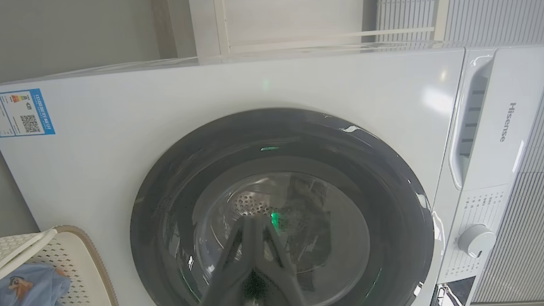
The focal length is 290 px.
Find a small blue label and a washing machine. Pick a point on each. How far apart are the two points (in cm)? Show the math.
Small blue label: pixel (15, 108), depth ≈ 41.4 cm
Washing machine: pixel (354, 142), depth ≈ 38.6 cm
Difference in the image plane ≈ 48.7 cm
Depth difference = 41.4 - 38.6 = 2.8 cm
Distance = √(difference in the image plane² + depth difference²) = √(48.7² + 2.8²) = 48.8 cm
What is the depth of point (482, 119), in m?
0.395
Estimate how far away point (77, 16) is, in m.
0.670
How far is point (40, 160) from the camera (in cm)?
45.2
